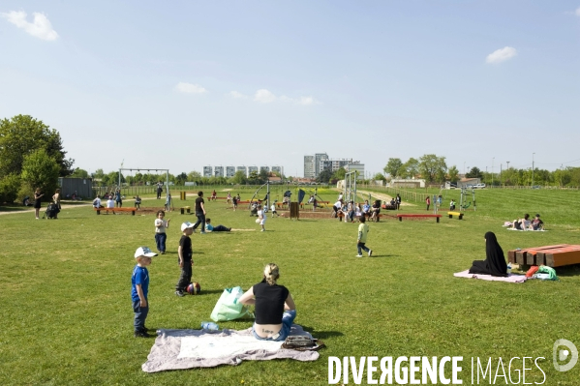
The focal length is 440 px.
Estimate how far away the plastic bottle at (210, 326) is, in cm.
771.9
